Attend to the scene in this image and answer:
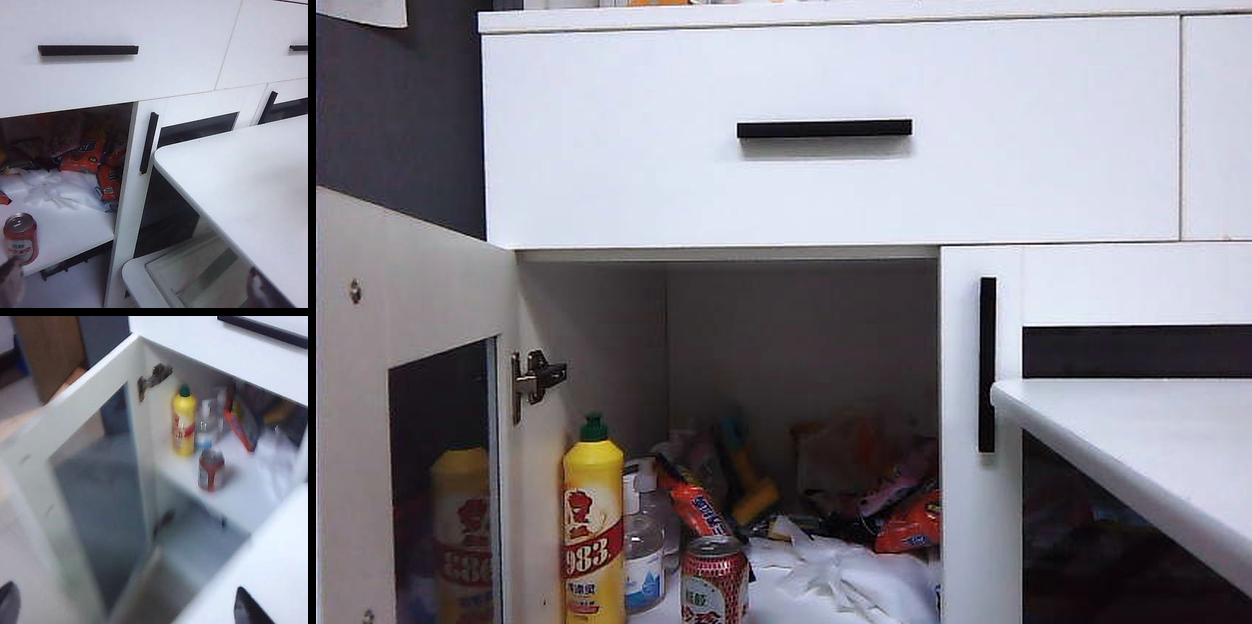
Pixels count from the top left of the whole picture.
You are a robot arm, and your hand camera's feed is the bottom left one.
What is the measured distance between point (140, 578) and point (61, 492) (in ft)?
2.586

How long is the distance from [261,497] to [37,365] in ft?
5.196

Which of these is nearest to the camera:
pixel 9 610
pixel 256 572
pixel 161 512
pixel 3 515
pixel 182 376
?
pixel 9 610

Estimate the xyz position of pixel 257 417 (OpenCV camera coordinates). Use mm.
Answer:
(315, -161, 1030)

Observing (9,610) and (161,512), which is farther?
(161,512)

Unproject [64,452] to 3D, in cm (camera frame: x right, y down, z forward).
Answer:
(-16.3, -3.2, 62.0)

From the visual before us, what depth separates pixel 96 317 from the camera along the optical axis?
4.407 ft

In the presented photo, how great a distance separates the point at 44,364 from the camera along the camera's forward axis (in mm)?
2001

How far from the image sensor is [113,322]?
52.82 inches

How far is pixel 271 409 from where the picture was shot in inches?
41.61

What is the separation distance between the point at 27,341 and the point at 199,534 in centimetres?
137.7

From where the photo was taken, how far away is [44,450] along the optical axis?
0.547 meters

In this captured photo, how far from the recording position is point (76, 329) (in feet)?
6.836

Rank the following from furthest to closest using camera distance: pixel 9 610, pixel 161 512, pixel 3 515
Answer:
pixel 3 515, pixel 161 512, pixel 9 610

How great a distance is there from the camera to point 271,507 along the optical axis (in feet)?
2.904

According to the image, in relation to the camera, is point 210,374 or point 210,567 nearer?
point 210,374

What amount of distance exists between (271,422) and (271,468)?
0.505 feet

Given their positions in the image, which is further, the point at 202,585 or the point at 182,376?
the point at 202,585

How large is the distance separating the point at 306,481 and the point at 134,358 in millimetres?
411

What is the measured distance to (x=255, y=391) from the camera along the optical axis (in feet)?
3.364

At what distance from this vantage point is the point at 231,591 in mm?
437

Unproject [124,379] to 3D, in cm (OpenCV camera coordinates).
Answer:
(-6.2, -18.5, 68.9)

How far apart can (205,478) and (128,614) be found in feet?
2.115
